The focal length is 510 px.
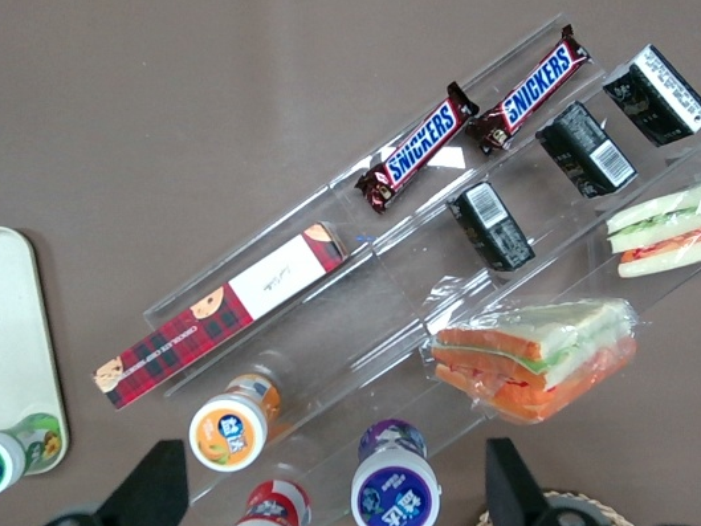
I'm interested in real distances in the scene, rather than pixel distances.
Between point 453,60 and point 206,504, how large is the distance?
0.539 meters

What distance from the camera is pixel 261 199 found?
0.543 m

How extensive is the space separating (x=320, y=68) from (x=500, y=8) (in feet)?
0.645

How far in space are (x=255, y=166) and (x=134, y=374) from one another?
0.777 ft

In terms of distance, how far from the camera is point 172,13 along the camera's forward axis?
0.545 m

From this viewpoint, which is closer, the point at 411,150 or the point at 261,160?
the point at 411,150

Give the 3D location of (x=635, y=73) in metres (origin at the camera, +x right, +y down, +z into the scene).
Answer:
(0.220, -0.146, 0.383)

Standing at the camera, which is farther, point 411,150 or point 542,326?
point 411,150

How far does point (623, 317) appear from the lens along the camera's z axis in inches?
14.20

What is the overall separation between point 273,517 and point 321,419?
200 millimetres

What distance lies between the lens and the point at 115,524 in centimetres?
10.6

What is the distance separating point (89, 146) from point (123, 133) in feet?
0.131

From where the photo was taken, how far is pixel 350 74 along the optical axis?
53.4 cm

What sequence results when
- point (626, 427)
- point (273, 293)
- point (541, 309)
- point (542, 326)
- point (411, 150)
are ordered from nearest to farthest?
point (542, 326), point (541, 309), point (273, 293), point (411, 150), point (626, 427)

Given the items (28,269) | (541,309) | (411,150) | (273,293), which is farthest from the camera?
(28,269)

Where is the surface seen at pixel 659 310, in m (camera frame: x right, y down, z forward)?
(0.324, 0.050, 0.518)

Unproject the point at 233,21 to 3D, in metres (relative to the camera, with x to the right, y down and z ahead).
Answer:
(-0.122, -0.253, 0.541)

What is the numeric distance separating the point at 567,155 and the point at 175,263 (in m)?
0.399

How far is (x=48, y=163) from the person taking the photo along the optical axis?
558 millimetres

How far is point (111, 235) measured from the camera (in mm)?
555

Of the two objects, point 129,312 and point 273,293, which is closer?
point 273,293

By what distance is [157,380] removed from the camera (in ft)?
1.451

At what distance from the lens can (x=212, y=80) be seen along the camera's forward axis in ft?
1.783
